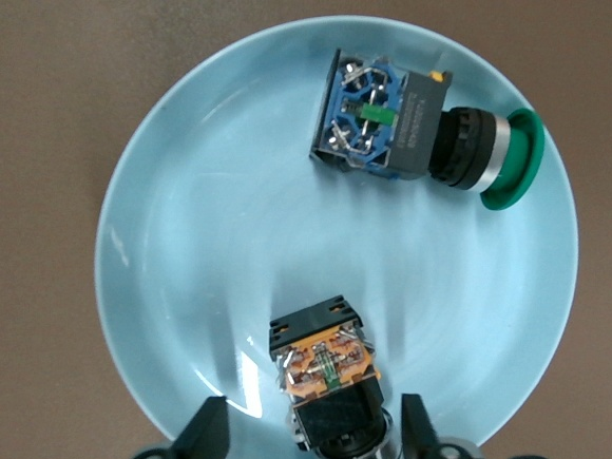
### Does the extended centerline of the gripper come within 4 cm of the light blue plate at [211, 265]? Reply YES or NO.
NO

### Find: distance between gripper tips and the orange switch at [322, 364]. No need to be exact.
Approximately 3 cm

